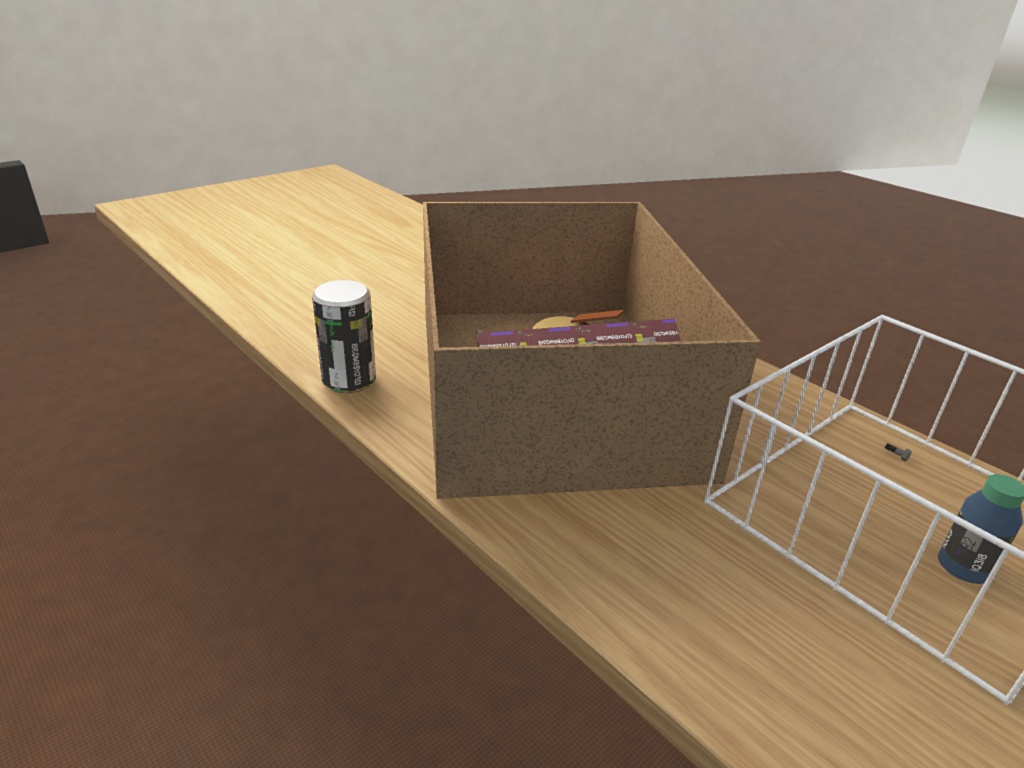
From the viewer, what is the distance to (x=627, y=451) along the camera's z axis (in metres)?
0.709

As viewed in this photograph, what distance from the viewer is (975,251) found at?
3688 millimetres

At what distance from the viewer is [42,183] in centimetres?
347.8

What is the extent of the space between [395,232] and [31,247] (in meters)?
2.723

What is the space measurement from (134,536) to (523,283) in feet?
4.234

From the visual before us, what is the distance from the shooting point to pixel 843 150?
482.9 centimetres

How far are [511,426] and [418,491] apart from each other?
125 millimetres

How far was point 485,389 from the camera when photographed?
64.8 cm

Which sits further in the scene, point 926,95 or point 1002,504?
point 926,95

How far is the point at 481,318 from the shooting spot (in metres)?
1.038

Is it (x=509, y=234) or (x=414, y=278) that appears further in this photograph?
(x=414, y=278)

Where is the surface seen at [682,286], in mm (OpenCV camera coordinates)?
(199, -114, 835)

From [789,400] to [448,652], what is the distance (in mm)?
952

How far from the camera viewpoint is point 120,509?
1825 mm

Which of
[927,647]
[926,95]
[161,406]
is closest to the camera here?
[927,647]

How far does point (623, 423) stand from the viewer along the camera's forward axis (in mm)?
689

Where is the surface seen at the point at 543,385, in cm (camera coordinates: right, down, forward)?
(2.9, 0.1, 65.4)

